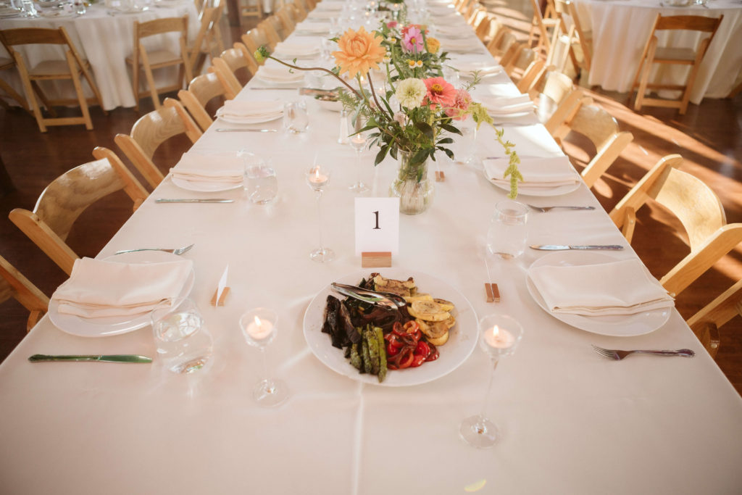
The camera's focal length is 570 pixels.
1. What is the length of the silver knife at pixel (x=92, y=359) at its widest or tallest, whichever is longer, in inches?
Estimated 8.5 in.
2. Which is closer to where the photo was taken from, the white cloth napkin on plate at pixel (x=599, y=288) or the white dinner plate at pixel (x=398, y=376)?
The closer one is the white dinner plate.
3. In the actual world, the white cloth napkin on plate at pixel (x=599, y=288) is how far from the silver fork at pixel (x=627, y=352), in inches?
Estimated: 5.8 in.
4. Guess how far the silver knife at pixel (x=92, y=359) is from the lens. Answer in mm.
Close to 1002 mm.
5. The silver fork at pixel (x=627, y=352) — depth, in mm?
Estimated at 1023 mm.
